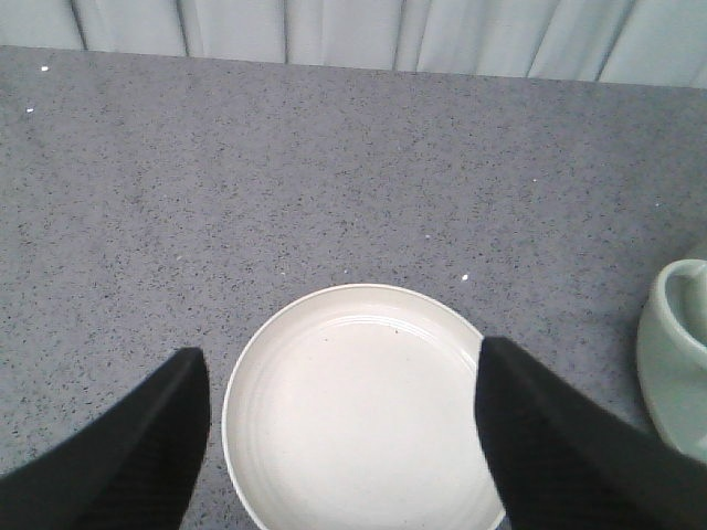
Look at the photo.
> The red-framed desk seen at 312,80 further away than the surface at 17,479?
I can't tell, because I don't see any red-framed desk.
> Distance, the surface at 561,189 to the surface at 37,251? Answer in a sentence.
The vector from the surface at 561,189 to the surface at 37,251 has a length of 18.8in.
> Where in the image do you see a white plate, and how far from the camera (in inches)?
365,420, 14.7in
> If you measured from the camera, would the surface at 318,391 or the surface at 519,370 be closer? Answer in a sentence.
From the camera's viewpoint, the closer of the surface at 318,391 and the surface at 519,370 is the surface at 519,370.
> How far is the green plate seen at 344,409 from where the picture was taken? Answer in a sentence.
This photo doesn't show any green plate.
